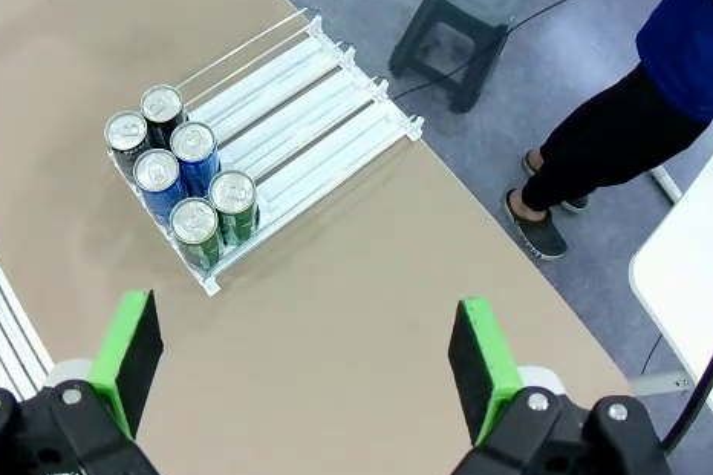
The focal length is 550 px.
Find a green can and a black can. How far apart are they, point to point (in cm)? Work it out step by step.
Green can: at (233, 190), depth ≈ 59.5 cm
Black can: at (162, 106), depth ≈ 65.0 cm
Gap in the image plane ≈ 13.4 cm
Depth gap = 65.0 - 59.5 = 5.5 cm
Straight-line distance = √(gap in the image plane² + depth gap²) = √(13.4² + 5.5²) = 14.5 cm
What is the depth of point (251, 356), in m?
0.654
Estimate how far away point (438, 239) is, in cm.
73.0
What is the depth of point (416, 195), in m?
0.756
